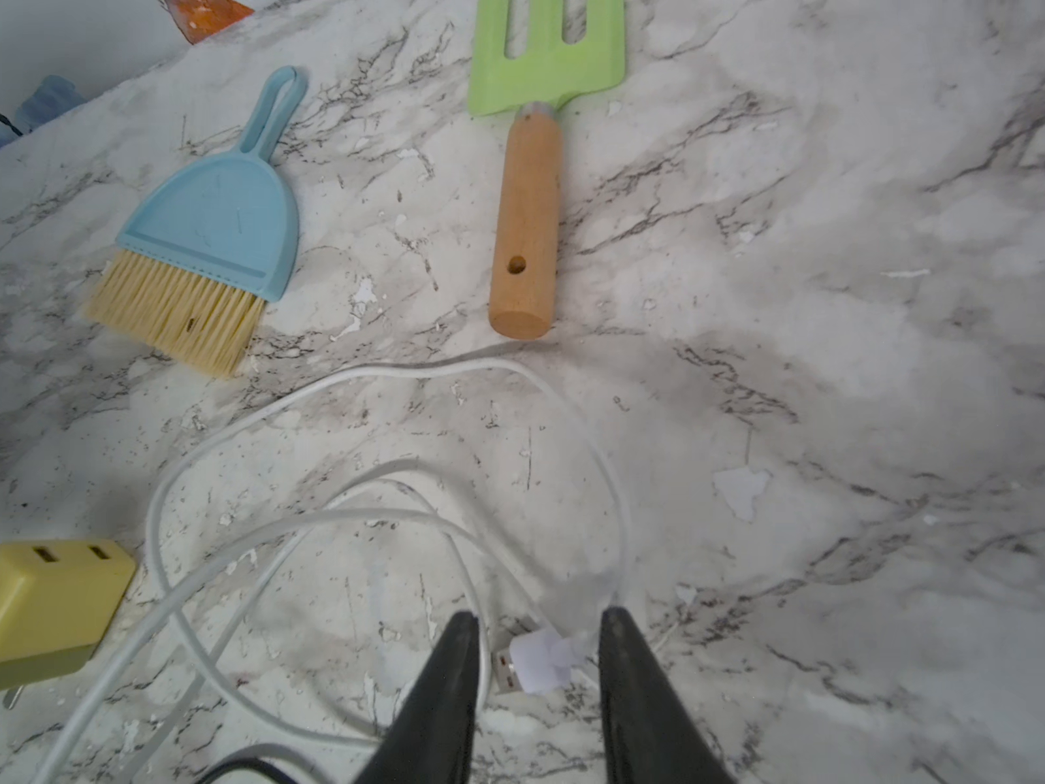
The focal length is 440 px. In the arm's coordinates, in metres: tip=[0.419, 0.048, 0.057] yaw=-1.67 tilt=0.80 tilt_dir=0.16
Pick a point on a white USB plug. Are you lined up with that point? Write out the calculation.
White USB plug: at (536, 663)
Spot straight below the gripper: (568, 606)
Offset right in the image ≈ -0.010 m
Offset up in the image ≈ -0.015 m
Image right, in the arm's axes = (cos(yaw), sin(yaw)) = (cos(-1.67), sin(-1.67)) = (-0.099, -0.995)
Image up, in the arm's axes = (-sin(yaw), cos(yaw)) = (0.995, -0.099)
Move = offset right × image right + offset up × image up = -0.010 × (-0.099, -0.995) + (-0.015) × (0.995, -0.099) = (-0.014, 0.011) m
Target = tip + move = (0.419, 0.048) + (-0.014, 0.011) = (0.405, 0.059) m
Distance to move = √((-0.014)² + 0.011²) = 0.018 m
Lined up (within 0.02 m)? 0.018 < 0.02, so yes
